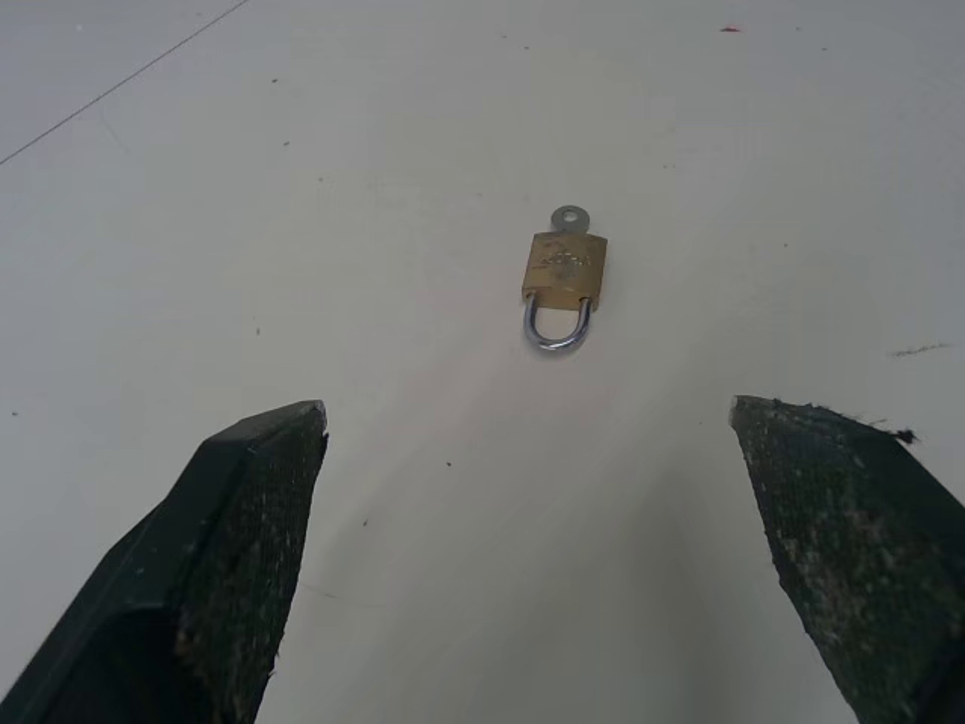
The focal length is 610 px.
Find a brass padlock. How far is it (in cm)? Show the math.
Position in the image: (564, 270)
Endpoints: (527, 271), (601, 286)
Size in pixels = √((601 - 527)² + (286 - 271)²) = 76 px
Actual size ≈ 2.2 cm
Depth = focal length × actual size / size in pixels = 610 × 2.2 / 76 = 17.7 cm
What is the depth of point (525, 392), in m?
0.169
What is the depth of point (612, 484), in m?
0.150
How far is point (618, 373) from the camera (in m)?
0.166
